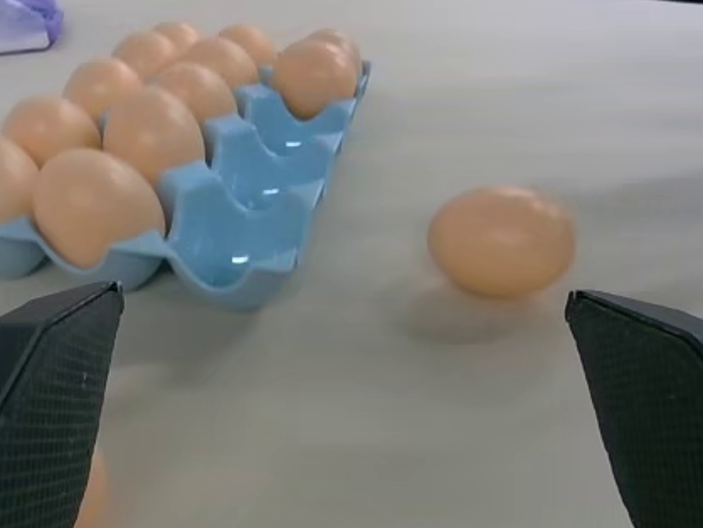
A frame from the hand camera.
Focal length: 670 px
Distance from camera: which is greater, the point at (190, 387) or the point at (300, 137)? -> The point at (300, 137)
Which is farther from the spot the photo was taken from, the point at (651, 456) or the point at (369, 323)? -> The point at (369, 323)
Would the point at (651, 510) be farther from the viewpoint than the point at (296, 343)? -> No
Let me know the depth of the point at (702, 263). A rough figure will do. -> Approx. 259 mm
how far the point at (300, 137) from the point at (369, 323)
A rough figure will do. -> Approx. 128 mm
